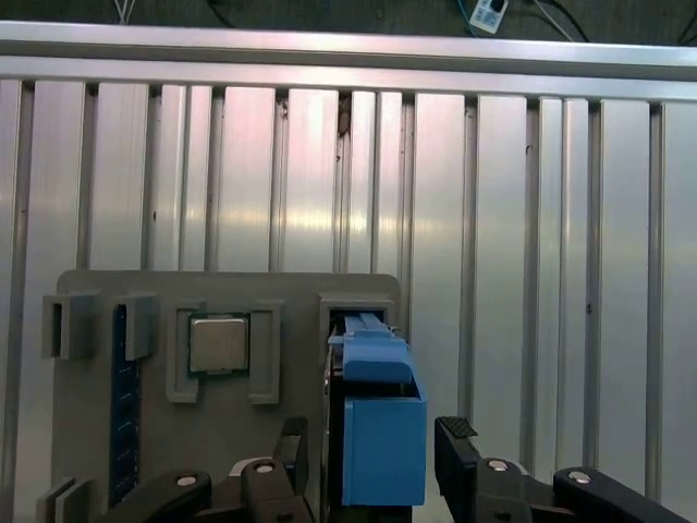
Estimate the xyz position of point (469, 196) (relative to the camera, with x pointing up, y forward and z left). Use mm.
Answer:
(44, 274, -79)

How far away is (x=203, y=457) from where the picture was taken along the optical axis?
255 mm

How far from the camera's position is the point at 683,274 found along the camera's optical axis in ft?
0.894

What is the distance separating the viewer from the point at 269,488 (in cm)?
9.8

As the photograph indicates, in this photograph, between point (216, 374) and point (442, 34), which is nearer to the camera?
point (216, 374)

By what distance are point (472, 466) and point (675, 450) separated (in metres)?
0.242

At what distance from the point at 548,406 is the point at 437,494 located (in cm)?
8.8

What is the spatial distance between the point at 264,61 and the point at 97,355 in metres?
0.208

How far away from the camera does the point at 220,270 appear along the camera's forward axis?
0.267 m

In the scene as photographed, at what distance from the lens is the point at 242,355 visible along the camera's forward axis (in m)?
0.251

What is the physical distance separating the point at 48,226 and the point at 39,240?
0.010 metres

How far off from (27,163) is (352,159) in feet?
0.675

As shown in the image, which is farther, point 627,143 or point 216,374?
point 627,143

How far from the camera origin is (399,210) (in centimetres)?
27.1

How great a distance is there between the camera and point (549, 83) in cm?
27.4

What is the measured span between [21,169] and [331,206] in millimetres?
198

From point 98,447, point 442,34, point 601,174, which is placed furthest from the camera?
point 442,34

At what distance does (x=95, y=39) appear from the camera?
0.270 m

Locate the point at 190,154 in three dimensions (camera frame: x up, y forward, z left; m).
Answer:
(0.070, 0.270, 0.098)

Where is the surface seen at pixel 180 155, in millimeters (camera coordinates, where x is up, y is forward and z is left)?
(70, 270, 104)

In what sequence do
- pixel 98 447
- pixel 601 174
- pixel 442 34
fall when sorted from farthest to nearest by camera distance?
pixel 442 34, pixel 601 174, pixel 98 447

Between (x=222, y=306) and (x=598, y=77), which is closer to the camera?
(x=222, y=306)

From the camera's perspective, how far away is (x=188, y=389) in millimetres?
247
